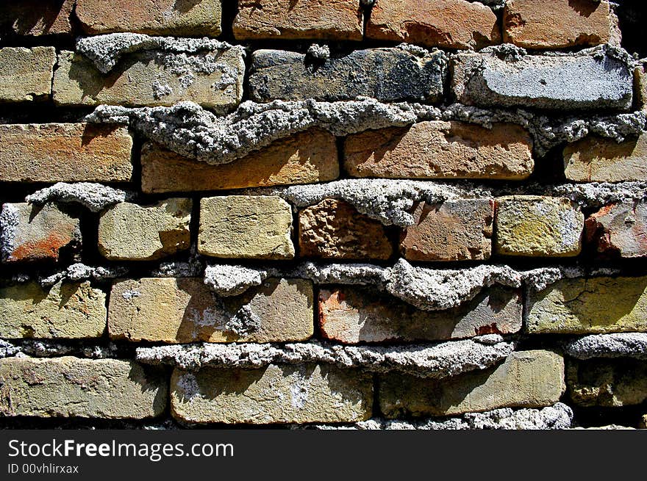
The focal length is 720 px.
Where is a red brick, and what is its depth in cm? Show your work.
Location: (341, 233)
Opposite edges: (298, 223), (392, 246)
Span in pixels = sqrt((392 - 298)^2 + (246 - 223)^2) = 97 px
Physical span: about 10.4 cm
Distance from the camera = focal length * physical span / span in pixels = 720 * 10.4 / 97 = 77.2 cm
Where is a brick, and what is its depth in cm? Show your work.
Location: (208, 311)
Opposite edges: (108, 311), (311, 311)
Span in pixels = 311 - 108 = 203 px
Physical span: about 22.0 cm
Distance from the camera = focal length * physical span / span in pixels = 720 * 22.0 / 203 = 78.0 cm
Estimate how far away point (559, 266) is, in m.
0.801
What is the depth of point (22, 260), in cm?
78.6
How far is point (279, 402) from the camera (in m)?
0.779
